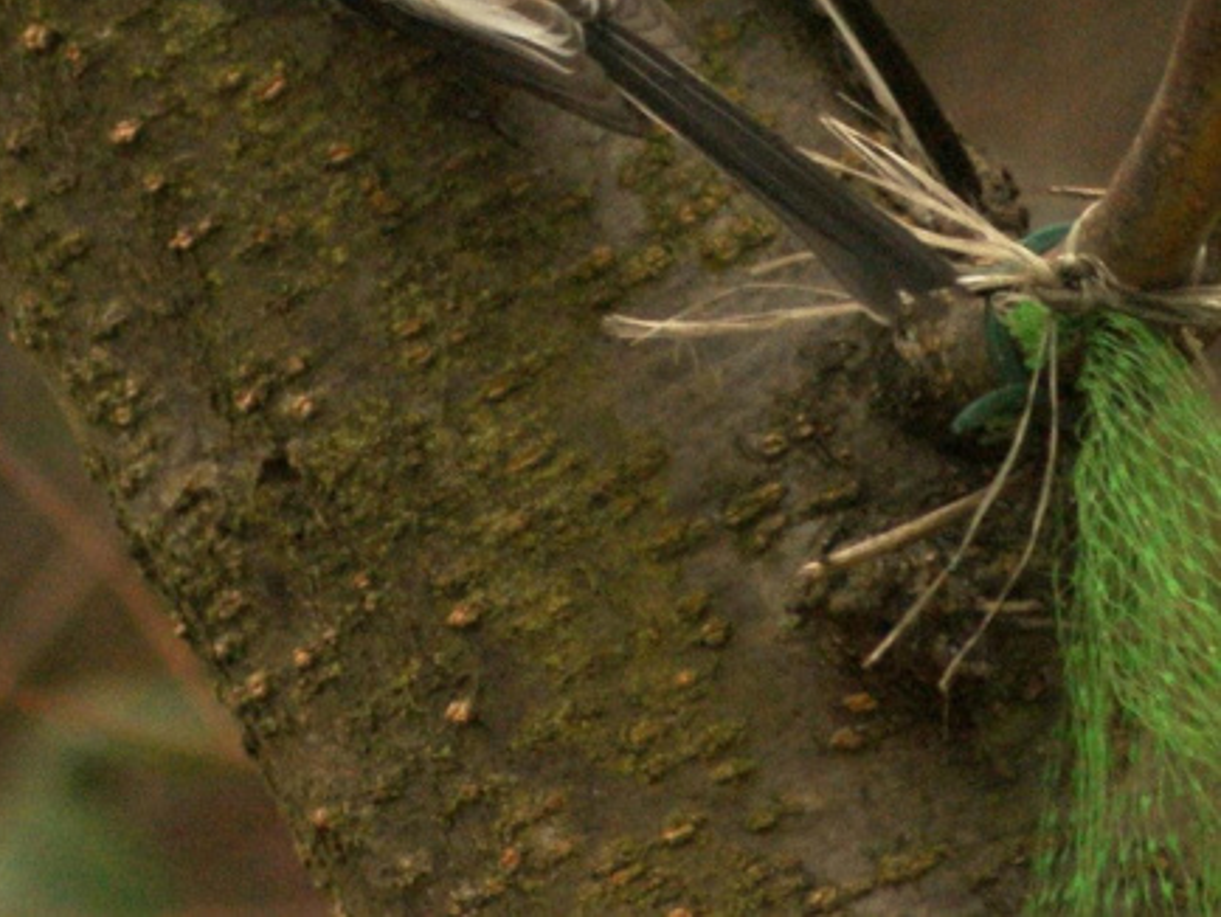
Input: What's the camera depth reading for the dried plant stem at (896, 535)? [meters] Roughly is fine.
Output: 0.50 meters
